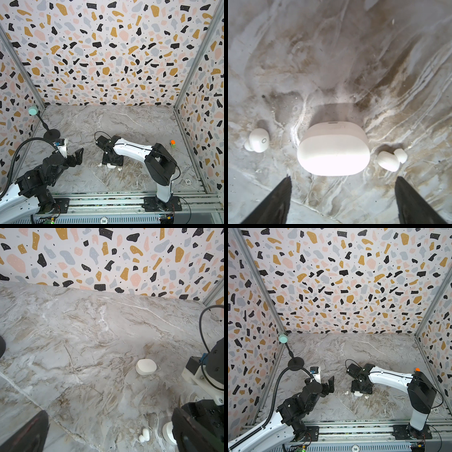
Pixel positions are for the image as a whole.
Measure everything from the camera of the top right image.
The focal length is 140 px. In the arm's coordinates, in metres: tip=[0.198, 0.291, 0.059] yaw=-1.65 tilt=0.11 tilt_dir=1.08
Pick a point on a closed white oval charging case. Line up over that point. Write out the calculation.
Closed white oval charging case: at (333, 150)
Going straight down, the gripper lands at: (343, 163)
Error right in the image ≈ -0.008 m
Error up in the image ≈ 0.013 m
Image right, in the arm's axes = (cos(yaw), sin(yaw)) = (cos(-1.65), sin(-1.65)) = (-0.079, -0.997)
Image up, in the arm's axes = (-sin(yaw), cos(yaw)) = (0.997, -0.079)
Move = error right × image right + error up × image up = -0.008 × (-0.079, -0.997) + 0.013 × (0.997, -0.079) = (0.014, 0.007) m
New position = tip + move = (0.198, 0.291) + (0.014, 0.007) = (0.212, 0.298) m
Distance to move = √(0.014² + 0.007²) = 0.016 m
Lined up to begin with (within 0.02 m)? 0.016 < 0.02, so yes
